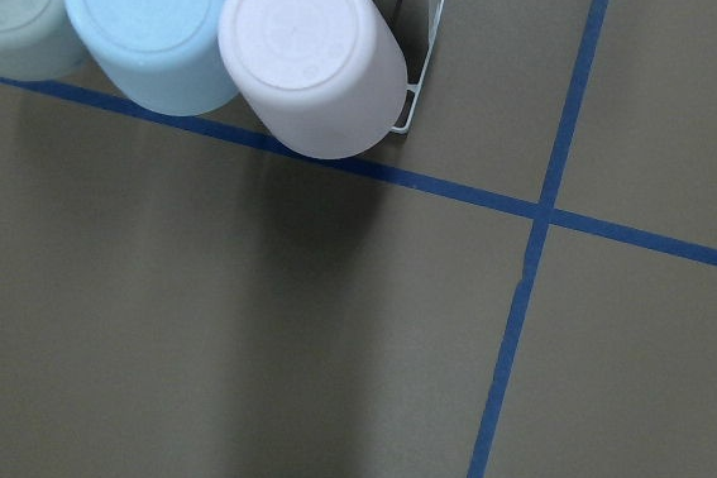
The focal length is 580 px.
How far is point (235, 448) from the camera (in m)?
0.37
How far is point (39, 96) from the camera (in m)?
0.37
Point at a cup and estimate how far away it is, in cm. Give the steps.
Pixel: (312, 58)
Opposite edges: (245, 98), (379, 14)
Apparent size = √((379 - 245)² + (98 - 14)²) = 158 px
Physical size ≈ 5.7 cm
Depth = focal length × physical size / apparent size = 580 × 5.7 / 158 = 20.9 cm
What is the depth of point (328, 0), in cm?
20.8
